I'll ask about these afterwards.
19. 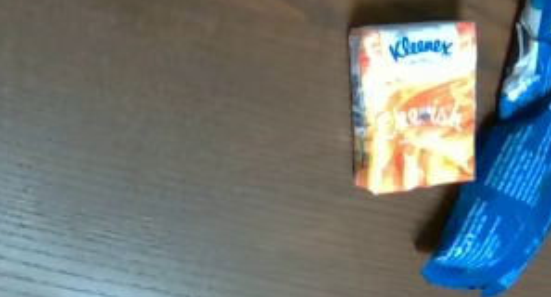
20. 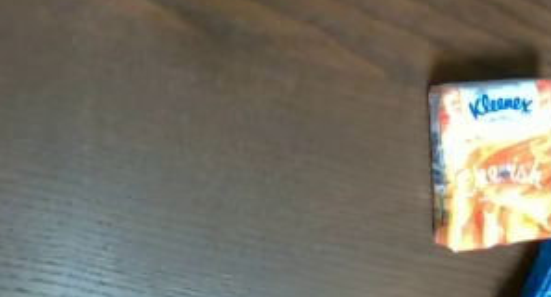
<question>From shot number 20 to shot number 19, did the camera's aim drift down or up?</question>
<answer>down</answer>
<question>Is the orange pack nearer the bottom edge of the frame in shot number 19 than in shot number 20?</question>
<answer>no</answer>
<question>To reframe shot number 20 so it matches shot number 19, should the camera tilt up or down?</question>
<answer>down</answer>
